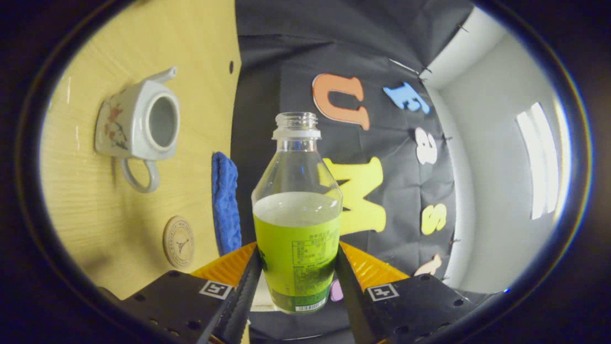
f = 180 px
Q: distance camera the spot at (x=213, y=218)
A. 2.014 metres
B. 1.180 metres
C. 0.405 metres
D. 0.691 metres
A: C.
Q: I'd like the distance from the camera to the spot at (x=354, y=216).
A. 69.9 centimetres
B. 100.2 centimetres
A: A.
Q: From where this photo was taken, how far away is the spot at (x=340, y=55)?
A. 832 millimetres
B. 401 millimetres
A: A.
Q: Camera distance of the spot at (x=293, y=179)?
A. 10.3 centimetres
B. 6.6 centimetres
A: A.
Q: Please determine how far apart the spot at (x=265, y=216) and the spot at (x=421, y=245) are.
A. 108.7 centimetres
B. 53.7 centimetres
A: A.
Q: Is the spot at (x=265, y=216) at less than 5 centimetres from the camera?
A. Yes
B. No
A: B.
